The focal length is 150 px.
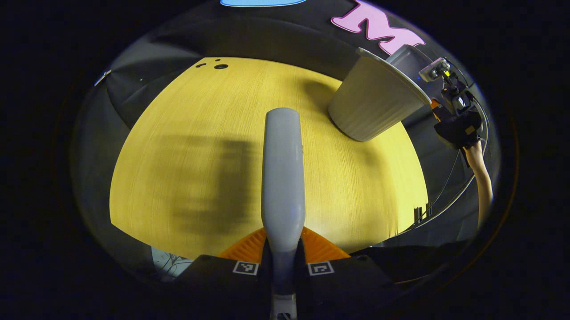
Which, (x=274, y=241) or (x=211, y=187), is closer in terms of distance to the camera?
(x=274, y=241)

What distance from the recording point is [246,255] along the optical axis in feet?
0.263

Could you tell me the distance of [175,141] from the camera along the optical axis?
0.717ft

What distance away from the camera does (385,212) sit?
0.928 ft

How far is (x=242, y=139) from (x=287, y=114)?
6.08 inches

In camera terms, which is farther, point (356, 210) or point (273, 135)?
point (356, 210)

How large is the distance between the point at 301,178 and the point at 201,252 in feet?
0.705

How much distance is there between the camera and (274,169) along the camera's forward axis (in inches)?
4.30

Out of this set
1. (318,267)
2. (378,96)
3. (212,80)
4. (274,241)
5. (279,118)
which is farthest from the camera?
(212,80)

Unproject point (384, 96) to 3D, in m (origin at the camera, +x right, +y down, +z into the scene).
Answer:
(0.196, -0.147, 0.198)

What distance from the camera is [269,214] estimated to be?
9.7cm

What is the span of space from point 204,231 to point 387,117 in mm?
428

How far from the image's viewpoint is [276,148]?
0.380ft

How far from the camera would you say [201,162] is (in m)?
0.220

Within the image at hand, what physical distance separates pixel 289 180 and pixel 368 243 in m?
0.302

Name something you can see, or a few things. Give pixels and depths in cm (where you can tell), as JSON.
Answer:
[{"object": "white garbage bin", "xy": [374, 104], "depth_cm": 22.9}, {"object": "grey dustpan", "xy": [407, 60]}, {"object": "yellow desktop", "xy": [186, 111], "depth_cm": 25.0}, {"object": "grey broom", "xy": [282, 169], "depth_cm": 10.9}]

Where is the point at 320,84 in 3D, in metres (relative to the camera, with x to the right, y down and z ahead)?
(0.133, -0.326, 0.435)

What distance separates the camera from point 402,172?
0.373 meters
